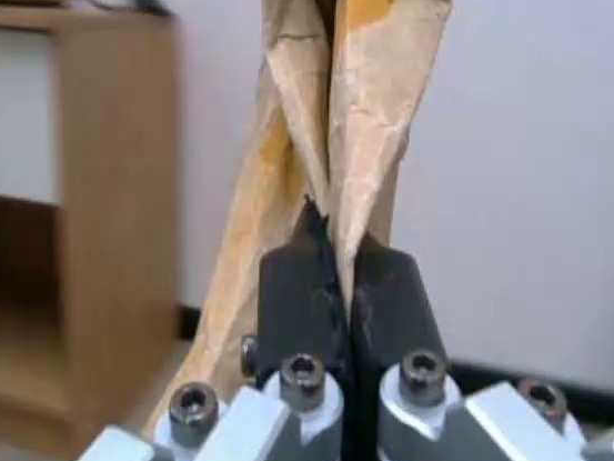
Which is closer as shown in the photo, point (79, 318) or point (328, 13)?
point (328, 13)

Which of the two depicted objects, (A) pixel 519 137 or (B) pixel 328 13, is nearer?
(B) pixel 328 13

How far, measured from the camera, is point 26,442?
72.0 cm

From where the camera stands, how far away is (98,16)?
26.10 inches

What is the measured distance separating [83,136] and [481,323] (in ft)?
2.102

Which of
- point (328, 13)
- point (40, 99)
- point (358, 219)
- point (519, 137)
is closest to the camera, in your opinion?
point (358, 219)

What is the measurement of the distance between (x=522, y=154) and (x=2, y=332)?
2.711 feet

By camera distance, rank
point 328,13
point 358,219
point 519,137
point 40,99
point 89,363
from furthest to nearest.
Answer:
point 519,137 → point 89,363 → point 40,99 → point 328,13 → point 358,219

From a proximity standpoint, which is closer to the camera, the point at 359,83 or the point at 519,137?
the point at 359,83

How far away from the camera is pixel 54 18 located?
588 millimetres

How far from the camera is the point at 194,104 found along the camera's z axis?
3.037 feet

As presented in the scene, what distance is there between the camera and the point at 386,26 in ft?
0.460

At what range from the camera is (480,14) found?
0.817 meters

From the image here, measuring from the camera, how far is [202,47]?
90.6cm

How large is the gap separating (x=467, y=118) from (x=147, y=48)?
490 mm

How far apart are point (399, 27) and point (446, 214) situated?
76.4 centimetres

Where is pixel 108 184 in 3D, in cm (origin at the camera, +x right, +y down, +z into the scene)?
(-26.9, -4.6, 72.2)

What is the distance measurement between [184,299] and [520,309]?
0.575m

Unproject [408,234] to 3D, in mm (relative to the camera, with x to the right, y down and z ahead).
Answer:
(164, 6, 894)

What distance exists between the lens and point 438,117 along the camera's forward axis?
85.4cm

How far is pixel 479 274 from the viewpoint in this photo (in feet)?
2.903

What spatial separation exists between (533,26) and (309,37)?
0.755m

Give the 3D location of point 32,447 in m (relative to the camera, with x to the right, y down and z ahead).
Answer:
(-0.375, 0.222, 0.719)
